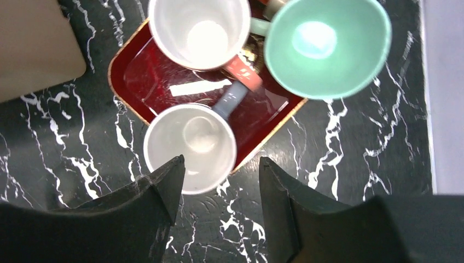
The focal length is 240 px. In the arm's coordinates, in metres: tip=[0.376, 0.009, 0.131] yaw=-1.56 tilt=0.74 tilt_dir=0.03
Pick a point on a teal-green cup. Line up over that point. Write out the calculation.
Teal-green cup: at (328, 42)
Going straight down, the gripper lands at: (225, 135)
Error right in the image ≈ 0.105 m
Error up in the image ≈ 0.097 m
Image right, in the arm's axes = (cos(yaw), sin(yaw)) = (cos(-1.56), sin(-1.56)) = (0.011, -1.000)
Image up, in the arm's axes = (-sin(yaw), cos(yaw)) = (1.000, 0.011)
Move = error right × image right + error up × image up = 0.105 × (0.011, -1.000) + 0.097 × (1.000, 0.011) = (0.098, -0.104) m
New position = tip + move = (0.376, 0.009) + (0.098, -0.104) = (0.474, -0.095) m
Length of the move = √(0.098² + (-0.104)²) = 0.143 m
Already lined up (within 0.02 m)? 0.143 ≥ 0.02, so no
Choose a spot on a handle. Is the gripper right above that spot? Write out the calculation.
Handle: at (234, 95)
Going straight down, the gripper lands at: (225, 135)
Error right in the image ≈ 0.009 m
Error up in the image ≈ 0.042 m
Image right, in the arm's axes = (cos(yaw), sin(yaw)) = (cos(-1.56), sin(-1.56)) = (0.011, -1.000)
Image up, in the arm's axes = (-sin(yaw), cos(yaw)) = (1.000, 0.011)
Move = error right × image right + error up × image up = 0.009 × (0.011, -1.000) + 0.042 × (1.000, 0.011) = (0.042, -0.009) m
New position = tip + move = (0.376, 0.009) + (0.042, -0.009) = (0.418, 0.000) m
Length of the move = √(0.042² + (-0.009)²) = 0.043 m
Lined up (within 0.02 m)? 0.043 ≥ 0.02, so no
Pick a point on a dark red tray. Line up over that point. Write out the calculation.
Dark red tray: at (147, 79)
Going straight down, the gripper lands at: (225, 135)
Error right in the image ≈ -0.082 m
Error up in the image ≈ 0.062 m
Image right, in the arm's axes = (cos(yaw), sin(yaw)) = (cos(-1.56), sin(-1.56)) = (0.011, -1.000)
Image up, in the arm's axes = (-sin(yaw), cos(yaw)) = (1.000, 0.011)
Move = error right × image right + error up × image up = -0.082 × (0.011, -1.000) + 0.062 × (1.000, 0.011) = (0.061, 0.083) m
New position = tip + move = (0.376, 0.009) + (0.061, 0.083) = (0.437, 0.092) m
Length of the move = √(0.061² + 0.083²) = 0.103 m
Already lined up (within 0.02 m)? 0.103 ≥ 0.02, so no
